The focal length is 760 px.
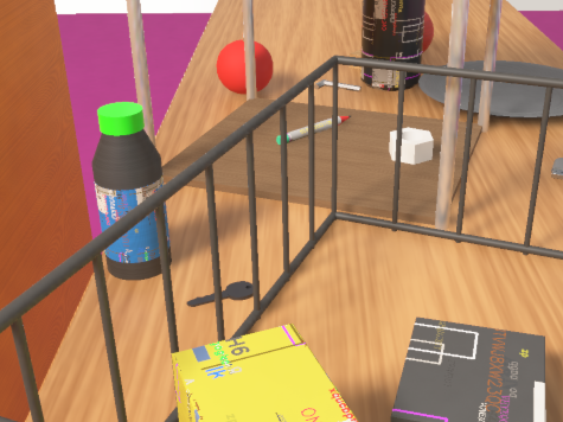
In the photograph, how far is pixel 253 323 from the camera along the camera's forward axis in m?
0.496

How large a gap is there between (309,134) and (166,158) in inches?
9.75

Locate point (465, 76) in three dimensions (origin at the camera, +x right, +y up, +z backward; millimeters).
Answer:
(130, 95, -531)

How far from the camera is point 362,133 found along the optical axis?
0.784m

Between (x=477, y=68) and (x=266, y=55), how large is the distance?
0.277 metres

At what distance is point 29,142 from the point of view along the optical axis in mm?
1314

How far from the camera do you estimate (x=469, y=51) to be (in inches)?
42.30

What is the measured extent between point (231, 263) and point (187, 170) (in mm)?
196

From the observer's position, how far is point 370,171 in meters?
0.699

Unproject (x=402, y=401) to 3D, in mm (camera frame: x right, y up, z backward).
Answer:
(63, -99, -392)

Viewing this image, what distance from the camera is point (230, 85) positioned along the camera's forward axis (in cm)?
90.0

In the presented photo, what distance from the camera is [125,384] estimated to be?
17.89 inches

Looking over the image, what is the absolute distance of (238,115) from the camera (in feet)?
2.747

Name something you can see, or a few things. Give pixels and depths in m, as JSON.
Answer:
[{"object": "jar", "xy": [392, 24], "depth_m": 0.881}, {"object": "pen", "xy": [318, 128], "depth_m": 0.781}]
